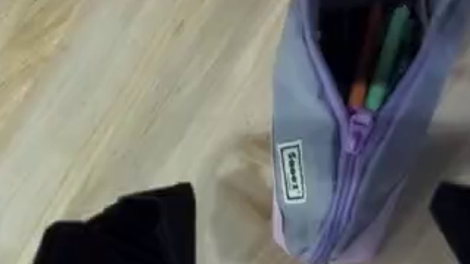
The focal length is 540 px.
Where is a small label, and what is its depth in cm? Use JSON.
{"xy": [289, 149], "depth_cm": 33.9}
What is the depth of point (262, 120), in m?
0.403
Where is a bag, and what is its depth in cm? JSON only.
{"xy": [345, 149], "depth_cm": 29.3}
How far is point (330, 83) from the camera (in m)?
0.292
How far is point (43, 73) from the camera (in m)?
0.456
